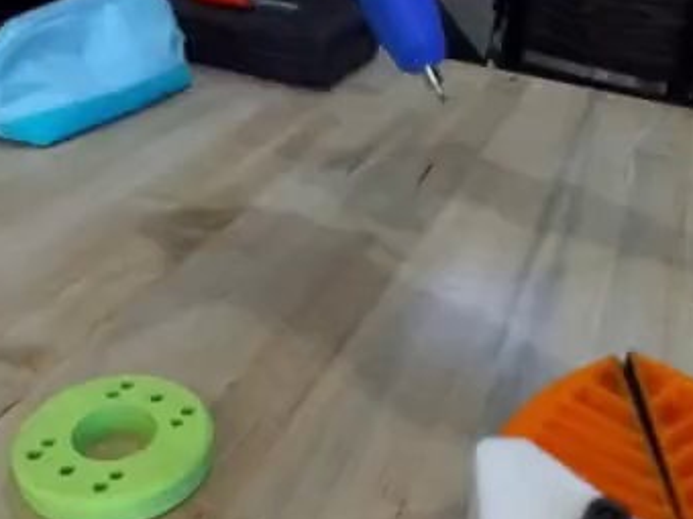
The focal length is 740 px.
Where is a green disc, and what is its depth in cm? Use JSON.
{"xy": [115, 438], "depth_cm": 36.7}
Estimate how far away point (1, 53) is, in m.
0.58
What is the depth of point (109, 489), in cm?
32.5
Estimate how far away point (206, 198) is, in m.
0.58
